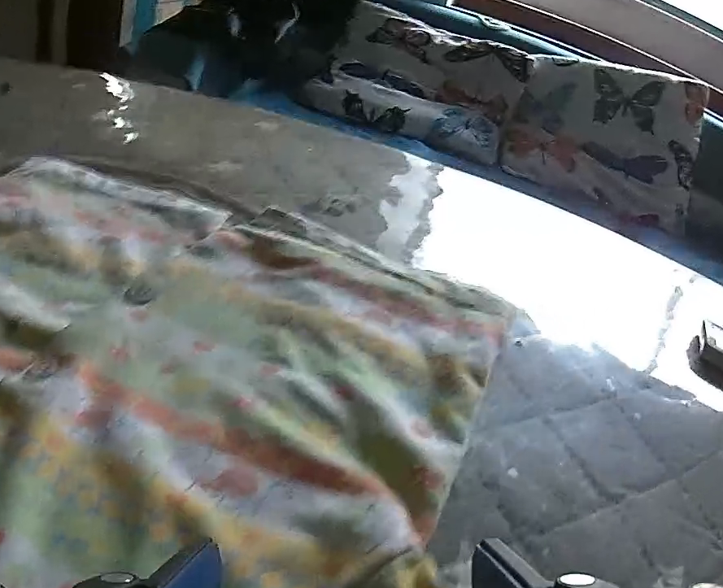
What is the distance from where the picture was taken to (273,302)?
29.8 centimetres

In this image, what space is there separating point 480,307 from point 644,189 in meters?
1.588

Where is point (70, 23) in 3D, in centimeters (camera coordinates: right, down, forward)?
(-130.9, -131.7, 239.3)

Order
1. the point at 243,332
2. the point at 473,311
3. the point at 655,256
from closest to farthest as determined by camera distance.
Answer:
the point at 243,332 → the point at 473,311 → the point at 655,256

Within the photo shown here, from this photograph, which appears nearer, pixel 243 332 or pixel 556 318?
pixel 243 332

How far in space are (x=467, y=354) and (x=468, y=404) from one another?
0.033 m

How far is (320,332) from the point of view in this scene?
11.01 inches

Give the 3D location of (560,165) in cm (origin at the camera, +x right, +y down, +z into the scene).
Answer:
(57.2, -38.8, 167.5)

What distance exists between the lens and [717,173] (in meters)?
1.685

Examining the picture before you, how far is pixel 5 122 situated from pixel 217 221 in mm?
271

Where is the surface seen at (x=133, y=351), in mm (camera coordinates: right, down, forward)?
(-98, 23, 248)

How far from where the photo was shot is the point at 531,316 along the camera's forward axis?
0.347 metres

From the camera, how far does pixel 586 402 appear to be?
0.289m

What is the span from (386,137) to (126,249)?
4.541 ft

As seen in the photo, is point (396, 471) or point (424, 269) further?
point (424, 269)

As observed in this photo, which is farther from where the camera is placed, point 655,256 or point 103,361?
point 655,256

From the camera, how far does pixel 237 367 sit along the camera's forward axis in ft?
0.825

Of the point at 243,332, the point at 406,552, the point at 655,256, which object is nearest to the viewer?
the point at 406,552

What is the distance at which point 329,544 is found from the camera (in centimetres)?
17.9

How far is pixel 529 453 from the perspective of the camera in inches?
9.78

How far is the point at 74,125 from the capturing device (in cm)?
46.3

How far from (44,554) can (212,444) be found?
0.074 metres

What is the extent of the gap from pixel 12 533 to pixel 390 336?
0.613ft
